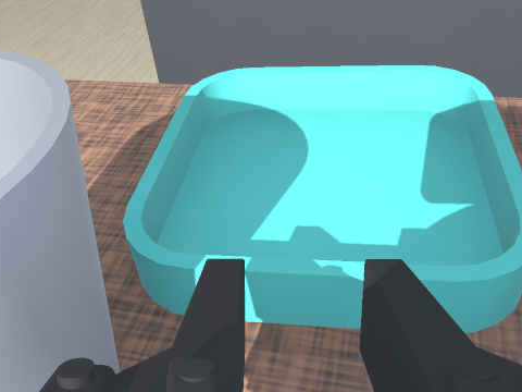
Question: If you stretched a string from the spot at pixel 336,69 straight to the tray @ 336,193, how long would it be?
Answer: 60 mm

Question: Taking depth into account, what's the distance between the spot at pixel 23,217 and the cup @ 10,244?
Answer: 4 mm

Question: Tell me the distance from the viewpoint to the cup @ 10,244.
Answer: 72 mm

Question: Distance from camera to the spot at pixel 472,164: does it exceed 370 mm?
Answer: no

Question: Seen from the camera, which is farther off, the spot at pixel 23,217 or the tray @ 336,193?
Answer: the tray @ 336,193

